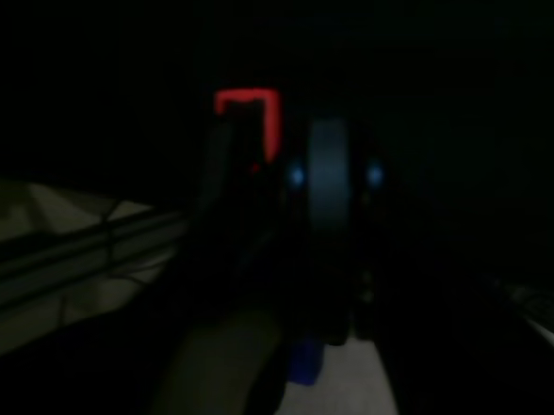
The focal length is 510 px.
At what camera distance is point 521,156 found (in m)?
0.18

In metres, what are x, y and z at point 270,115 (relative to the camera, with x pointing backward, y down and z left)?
(-0.220, -0.040, 0.002)

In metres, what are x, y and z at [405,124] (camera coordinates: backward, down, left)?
(-0.199, -0.033, -0.052)

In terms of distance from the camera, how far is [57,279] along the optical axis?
55.7 centimetres

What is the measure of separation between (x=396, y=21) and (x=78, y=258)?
0.48 meters

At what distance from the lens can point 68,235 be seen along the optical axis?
58.4cm

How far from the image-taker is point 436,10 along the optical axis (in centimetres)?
18.5

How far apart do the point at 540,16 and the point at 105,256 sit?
0.54 meters

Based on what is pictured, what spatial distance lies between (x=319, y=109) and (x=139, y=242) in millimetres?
483

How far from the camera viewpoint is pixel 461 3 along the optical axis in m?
0.18

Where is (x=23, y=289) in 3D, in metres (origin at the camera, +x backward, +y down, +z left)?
(-0.520, 0.077, 0.241)

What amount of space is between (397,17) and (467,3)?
0.03 metres

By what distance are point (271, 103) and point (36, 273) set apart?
0.41 m

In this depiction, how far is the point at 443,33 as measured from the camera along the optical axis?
0.18 m

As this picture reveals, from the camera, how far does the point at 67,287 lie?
0.57 m

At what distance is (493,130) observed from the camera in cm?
18.1

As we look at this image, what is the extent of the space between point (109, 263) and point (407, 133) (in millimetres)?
490

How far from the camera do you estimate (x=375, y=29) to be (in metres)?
0.20
